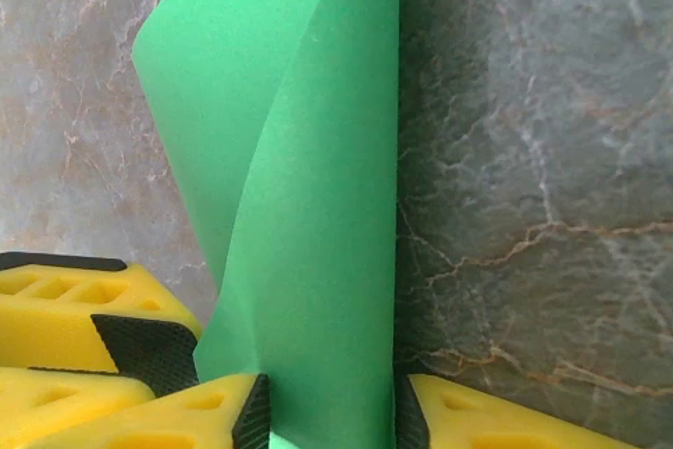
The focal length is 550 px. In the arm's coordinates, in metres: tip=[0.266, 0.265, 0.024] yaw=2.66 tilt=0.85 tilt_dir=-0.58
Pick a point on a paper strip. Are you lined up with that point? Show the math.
Paper strip: at (299, 142)
Where the gripper would land if lowered vertically: (334, 397)
Gap right in the image ≈ 0.002 m
Gap up in the image ≈ 0.047 m
Image right, in the arm's axes = (cos(yaw), sin(yaw)) = (cos(2.66), sin(2.66)) = (-0.886, 0.463)
Image up, in the arm's axes = (-sin(yaw), cos(yaw)) = (-0.463, -0.886)
Move = gap right × image right + gap up × image up = 0.002 × (-0.886, 0.463) + 0.047 × (-0.463, -0.886) = (-0.024, -0.041) m
Goal = tip + move = (0.266, 0.265) + (-0.024, -0.041) = (0.242, 0.224) m
Length of the move = √((-0.024)² + (-0.041)²) = 0.048 m
Lined up (within 0.02 m)? 0.048 ≥ 0.02, so no
